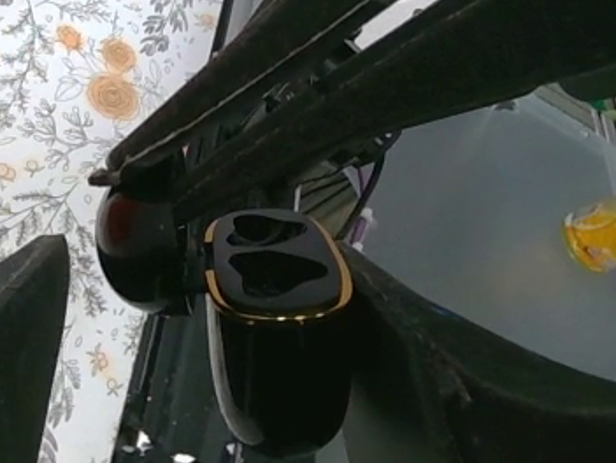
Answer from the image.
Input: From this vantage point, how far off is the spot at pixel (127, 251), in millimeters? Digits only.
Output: 98
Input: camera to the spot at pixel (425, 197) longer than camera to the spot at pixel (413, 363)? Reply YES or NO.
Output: YES.
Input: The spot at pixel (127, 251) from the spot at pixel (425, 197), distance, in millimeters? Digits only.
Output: 559
